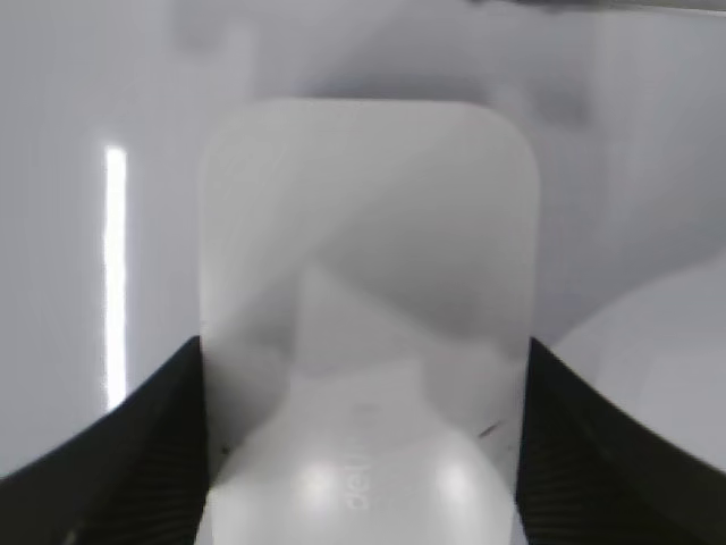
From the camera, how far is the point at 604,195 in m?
0.108

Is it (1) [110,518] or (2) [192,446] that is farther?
(2) [192,446]

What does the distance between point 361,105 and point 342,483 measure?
0.073 metres

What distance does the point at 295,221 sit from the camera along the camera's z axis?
0.330 ft

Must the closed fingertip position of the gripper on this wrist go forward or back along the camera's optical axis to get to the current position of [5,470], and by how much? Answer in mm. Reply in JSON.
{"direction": "forward", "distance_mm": 31}

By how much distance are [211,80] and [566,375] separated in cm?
8.8

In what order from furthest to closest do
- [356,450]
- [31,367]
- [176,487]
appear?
[31,367], [356,450], [176,487]

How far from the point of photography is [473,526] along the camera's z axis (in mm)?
113

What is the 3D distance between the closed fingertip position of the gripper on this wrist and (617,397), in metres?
0.056

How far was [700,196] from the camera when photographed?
10.5 cm

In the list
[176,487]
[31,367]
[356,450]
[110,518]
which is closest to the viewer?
[110,518]

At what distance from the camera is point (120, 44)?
113 millimetres

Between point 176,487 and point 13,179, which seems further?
point 13,179

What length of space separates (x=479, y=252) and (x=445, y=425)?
0.115 ft

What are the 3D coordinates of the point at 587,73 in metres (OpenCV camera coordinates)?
(0.041, -0.033, 0.103)

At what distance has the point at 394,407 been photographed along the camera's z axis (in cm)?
10.8

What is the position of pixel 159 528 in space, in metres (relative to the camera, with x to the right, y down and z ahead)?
(-0.030, 0.040, 0.081)

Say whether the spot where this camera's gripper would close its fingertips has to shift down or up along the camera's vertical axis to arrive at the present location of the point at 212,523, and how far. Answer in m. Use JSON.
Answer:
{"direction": "down", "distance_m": 0.029}

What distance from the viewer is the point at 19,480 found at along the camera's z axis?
0.227 ft

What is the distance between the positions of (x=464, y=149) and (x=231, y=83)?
5.0cm

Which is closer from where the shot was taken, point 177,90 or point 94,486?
point 94,486

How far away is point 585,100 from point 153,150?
8.8 centimetres

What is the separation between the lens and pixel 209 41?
0.111 m

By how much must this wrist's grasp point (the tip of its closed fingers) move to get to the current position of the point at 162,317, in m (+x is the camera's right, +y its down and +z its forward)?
(-0.047, -0.010, 0.011)

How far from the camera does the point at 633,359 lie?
11.8 centimetres

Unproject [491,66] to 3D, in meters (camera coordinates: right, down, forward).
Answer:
(0.024, -0.035, 0.106)

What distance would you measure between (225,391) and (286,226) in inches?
1.36
